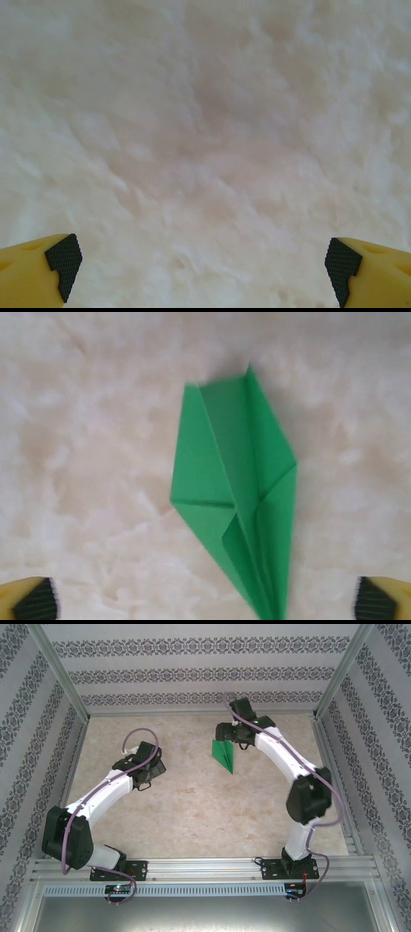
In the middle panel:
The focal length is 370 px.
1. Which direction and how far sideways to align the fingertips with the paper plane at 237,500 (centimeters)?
2 centimeters to the right
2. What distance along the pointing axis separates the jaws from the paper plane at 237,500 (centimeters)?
14 centimeters
